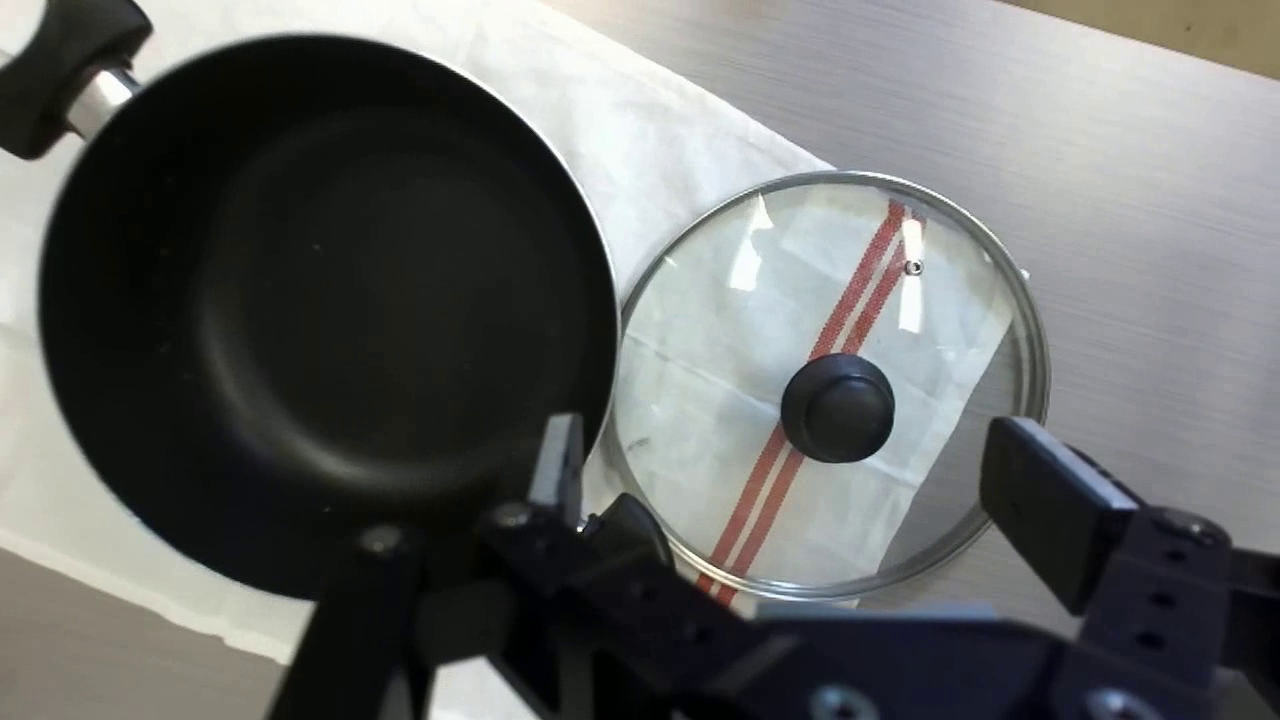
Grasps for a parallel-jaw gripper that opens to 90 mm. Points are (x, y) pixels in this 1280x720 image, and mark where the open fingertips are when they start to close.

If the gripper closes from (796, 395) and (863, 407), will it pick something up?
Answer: No

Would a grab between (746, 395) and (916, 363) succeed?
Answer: Yes

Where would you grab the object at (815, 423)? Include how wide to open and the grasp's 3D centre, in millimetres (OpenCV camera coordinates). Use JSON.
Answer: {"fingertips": [[775, 455], [890, 350]], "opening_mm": 82, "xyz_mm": [100, 22, 390]}

